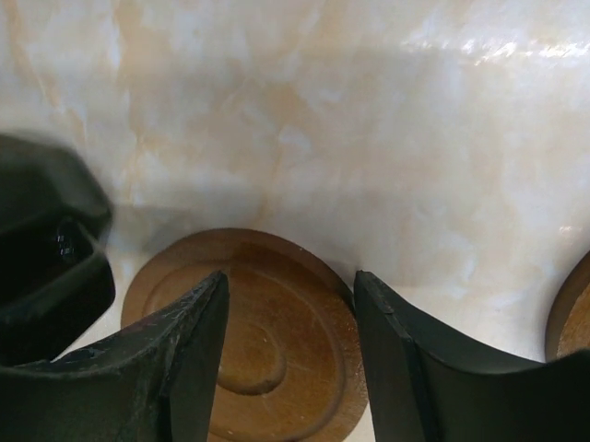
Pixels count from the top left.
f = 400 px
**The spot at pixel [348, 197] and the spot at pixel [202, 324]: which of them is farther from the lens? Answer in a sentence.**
That's the spot at pixel [348, 197].

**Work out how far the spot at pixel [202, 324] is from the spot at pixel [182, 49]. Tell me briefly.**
Around 9.6 cm.

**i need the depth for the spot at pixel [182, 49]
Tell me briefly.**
14.2 cm from the camera.

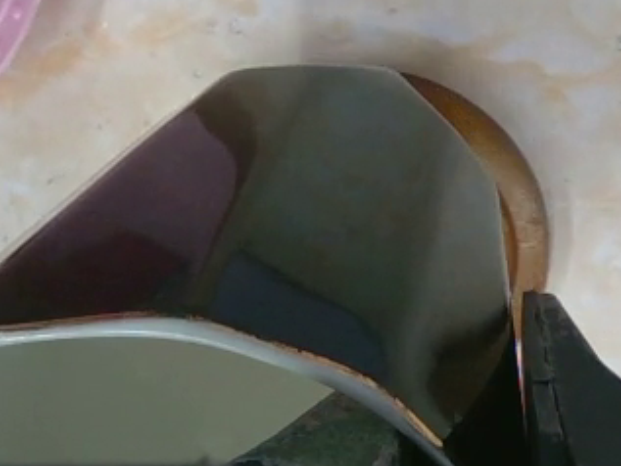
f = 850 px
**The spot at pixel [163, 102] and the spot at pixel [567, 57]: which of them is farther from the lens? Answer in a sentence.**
That's the spot at pixel [163, 102].

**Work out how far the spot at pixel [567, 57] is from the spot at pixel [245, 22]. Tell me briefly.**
Around 9.3 cm.

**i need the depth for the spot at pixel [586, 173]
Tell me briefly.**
24.1 cm from the camera.

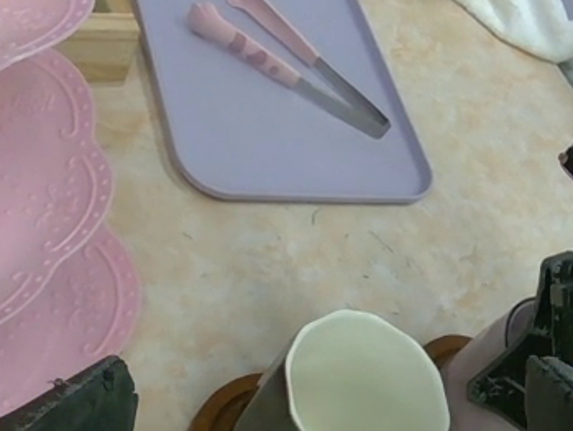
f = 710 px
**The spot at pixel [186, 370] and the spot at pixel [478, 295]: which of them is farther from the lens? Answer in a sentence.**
That's the spot at pixel [478, 295].

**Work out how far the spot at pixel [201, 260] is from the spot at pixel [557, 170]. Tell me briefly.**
Around 40.3 cm.

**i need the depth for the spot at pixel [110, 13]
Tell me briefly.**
48.3 cm from the camera.

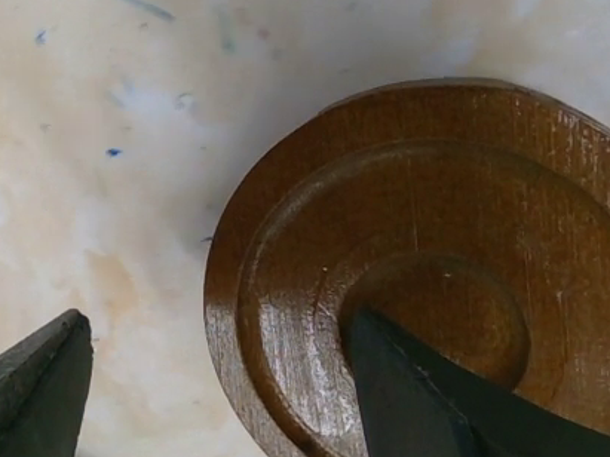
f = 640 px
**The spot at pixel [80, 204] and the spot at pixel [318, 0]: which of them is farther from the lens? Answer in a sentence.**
That's the spot at pixel [80, 204].

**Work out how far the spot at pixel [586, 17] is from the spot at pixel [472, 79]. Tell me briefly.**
Around 2.3 cm.

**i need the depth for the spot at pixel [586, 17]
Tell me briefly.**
12.5 cm from the camera.

